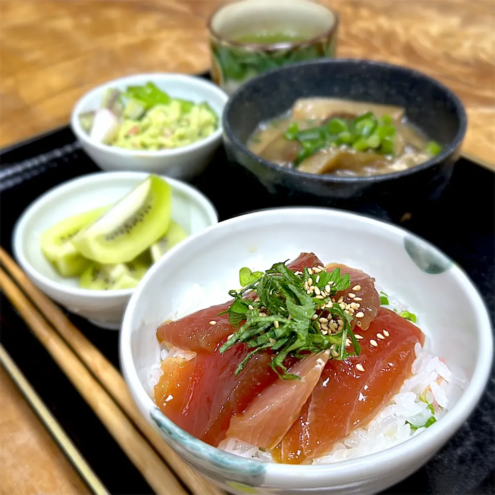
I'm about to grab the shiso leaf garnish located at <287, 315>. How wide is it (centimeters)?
4.8 centimeters
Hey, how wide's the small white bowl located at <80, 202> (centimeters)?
9.6 centimeters
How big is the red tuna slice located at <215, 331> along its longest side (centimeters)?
6.9 centimeters
